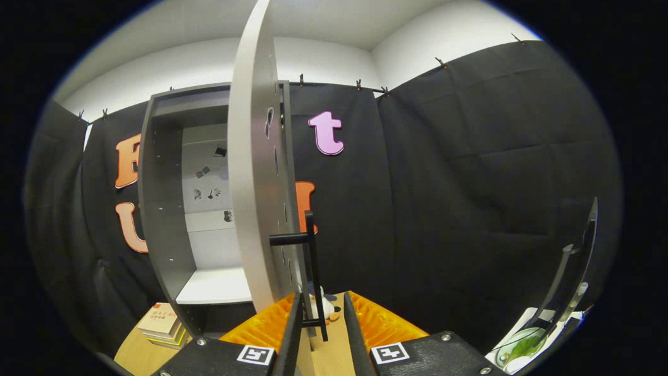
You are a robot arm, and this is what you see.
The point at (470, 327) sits 62 cm from the camera.
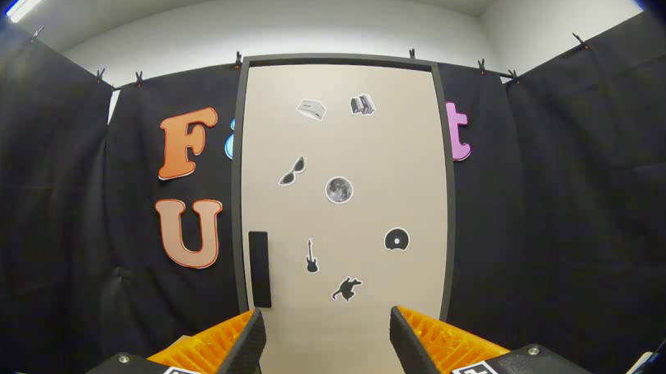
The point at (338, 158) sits 43 cm from the camera.
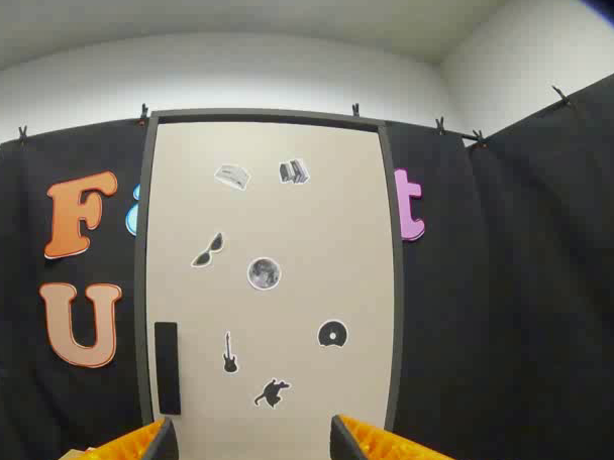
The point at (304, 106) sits 125 cm from the camera.
